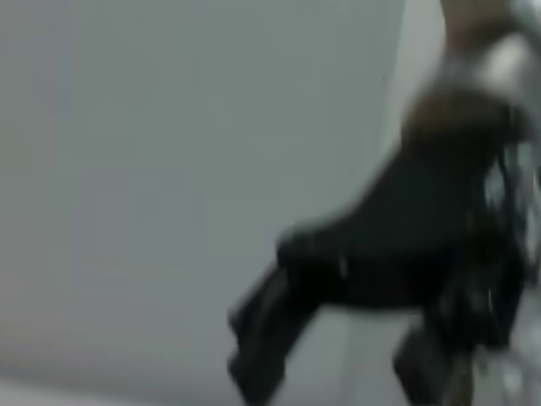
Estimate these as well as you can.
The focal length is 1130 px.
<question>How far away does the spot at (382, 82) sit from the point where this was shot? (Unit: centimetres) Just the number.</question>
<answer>78.7</answer>
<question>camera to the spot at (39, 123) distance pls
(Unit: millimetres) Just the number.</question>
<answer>813</answer>
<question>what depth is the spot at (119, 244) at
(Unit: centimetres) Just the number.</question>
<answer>81.7</answer>
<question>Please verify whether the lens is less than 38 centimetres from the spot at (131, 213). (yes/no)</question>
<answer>No.</answer>
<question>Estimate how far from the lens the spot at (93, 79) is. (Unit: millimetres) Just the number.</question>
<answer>805</answer>
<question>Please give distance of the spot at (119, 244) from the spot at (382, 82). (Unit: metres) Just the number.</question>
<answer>0.220</answer>
